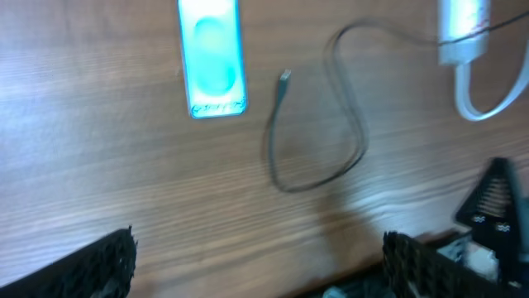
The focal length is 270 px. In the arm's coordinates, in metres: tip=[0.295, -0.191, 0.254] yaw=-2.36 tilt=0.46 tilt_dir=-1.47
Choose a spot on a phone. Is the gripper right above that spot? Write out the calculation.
Phone: at (210, 21)
Spot straight below the gripper: (202, 154)
Error right in the picture ≈ 0.010 m
Error up in the picture ≈ 0.162 m
Picture right, in the arm's axes = (cos(yaw), sin(yaw)) = (cos(-2.36), sin(-2.36)) = (-0.710, -0.704)
Picture up, in the arm's axes = (-sin(yaw), cos(yaw)) = (0.704, -0.710)
Move = error right · picture right + error up · picture up = 0.010 · (-0.710, -0.704) + 0.162 · (0.704, -0.710) = (0.107, -0.122) m
Target = tip + move = (0.295, -0.191) + (0.107, -0.122) = (0.402, -0.313) m
Distance to move = √(0.107² + (-0.122)²) = 0.162 m
Lined up (within 0.02 m)? 0.162 ≥ 0.02, so no
